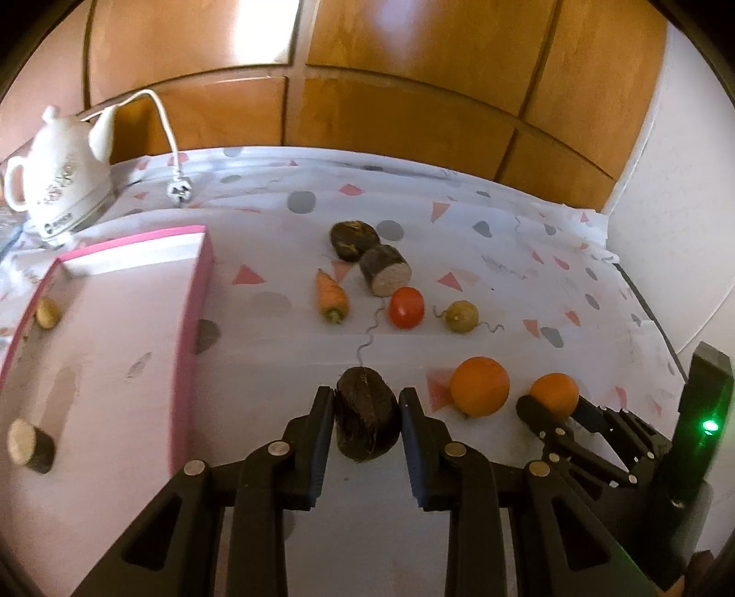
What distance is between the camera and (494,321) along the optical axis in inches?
9.16

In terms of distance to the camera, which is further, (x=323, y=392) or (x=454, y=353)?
(x=454, y=353)

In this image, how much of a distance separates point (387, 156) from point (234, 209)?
26.5cm

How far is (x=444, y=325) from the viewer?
0.716 feet

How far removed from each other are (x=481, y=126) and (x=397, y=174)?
0.179m

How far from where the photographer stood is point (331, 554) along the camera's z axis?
100 millimetres

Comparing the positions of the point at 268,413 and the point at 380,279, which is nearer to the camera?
the point at 268,413

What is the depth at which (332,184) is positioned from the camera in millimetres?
334

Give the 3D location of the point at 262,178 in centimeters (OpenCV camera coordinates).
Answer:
(-13.3, -18.5, 32.0)

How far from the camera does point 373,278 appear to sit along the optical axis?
20.8cm

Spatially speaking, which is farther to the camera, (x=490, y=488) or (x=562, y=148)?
(x=562, y=148)

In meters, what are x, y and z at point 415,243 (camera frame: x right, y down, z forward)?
(0.053, -0.079, 0.284)

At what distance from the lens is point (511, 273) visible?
0.953 feet

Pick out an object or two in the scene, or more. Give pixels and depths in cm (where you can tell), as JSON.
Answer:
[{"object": "small pale round tuber", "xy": [47, 312]}, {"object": "carrot", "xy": [332, 296], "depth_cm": 19.1}, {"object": "pink tray", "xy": [132, 329], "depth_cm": 15.0}, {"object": "tomato", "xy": [405, 307], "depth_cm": 19.4}, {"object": "yellowish round fruit", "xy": [462, 316], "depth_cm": 20.4}]

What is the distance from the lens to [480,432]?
160 millimetres

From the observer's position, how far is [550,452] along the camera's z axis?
0.125m

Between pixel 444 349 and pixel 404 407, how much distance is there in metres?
0.108

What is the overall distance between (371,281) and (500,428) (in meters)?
0.142
